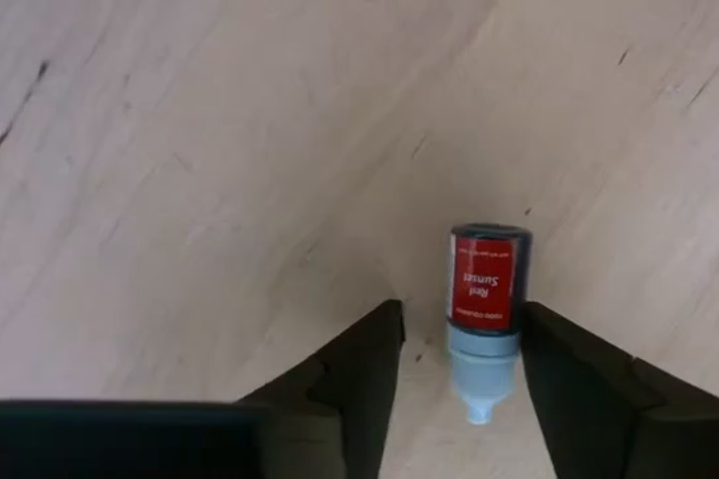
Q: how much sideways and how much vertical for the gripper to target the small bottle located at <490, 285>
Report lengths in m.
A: right 0.004 meters, up 0.019 meters
